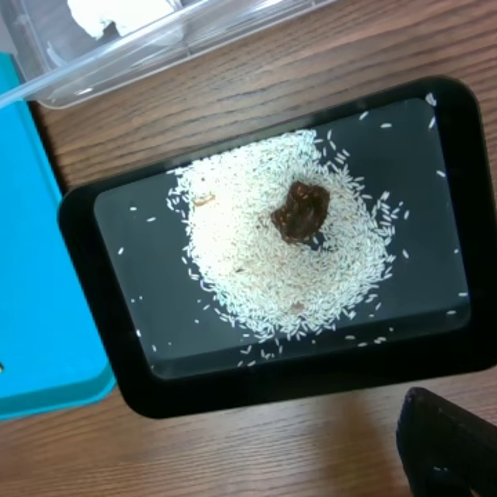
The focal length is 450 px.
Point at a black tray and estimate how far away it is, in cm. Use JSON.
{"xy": [445, 330], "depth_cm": 31.9}
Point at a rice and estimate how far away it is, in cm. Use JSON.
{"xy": [267, 275], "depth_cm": 33.3}
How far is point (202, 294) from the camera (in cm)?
34.9
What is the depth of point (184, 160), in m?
0.323
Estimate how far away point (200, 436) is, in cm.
38.6
